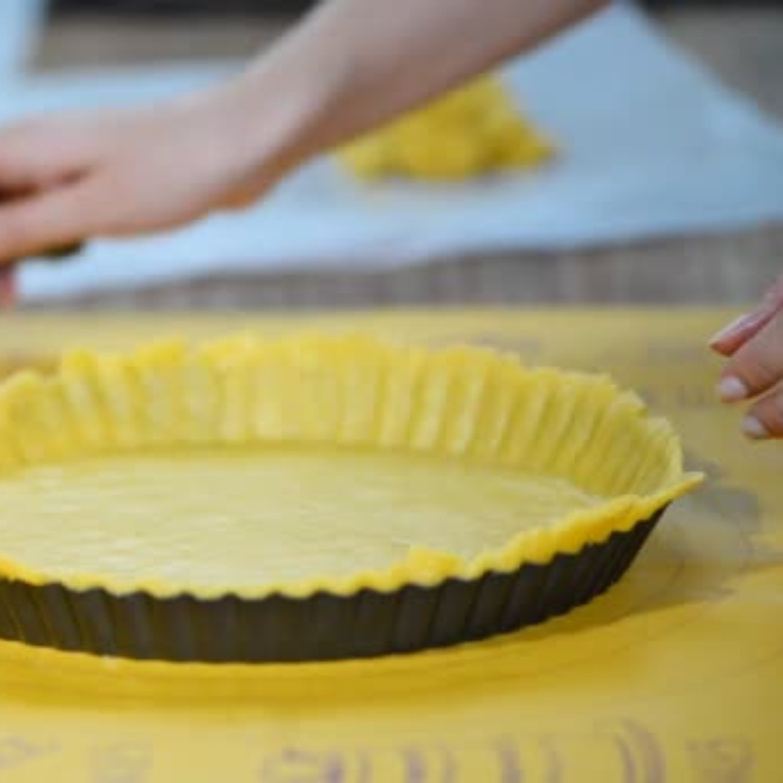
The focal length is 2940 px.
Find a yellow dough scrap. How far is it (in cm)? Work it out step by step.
Position in the image: (452, 138)
Endpoints: (337, 156), (536, 129)
Span in pixels = sqrt((536 - 337)^2 + (156 - 129)^2) = 201 px
True span ≈ 9.3 cm
Depth = focal length * true span / span in pixels = 2940 * 9.3 / 201 = 136.0 cm
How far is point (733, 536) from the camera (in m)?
0.92
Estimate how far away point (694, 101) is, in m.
1.42
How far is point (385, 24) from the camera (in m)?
1.07
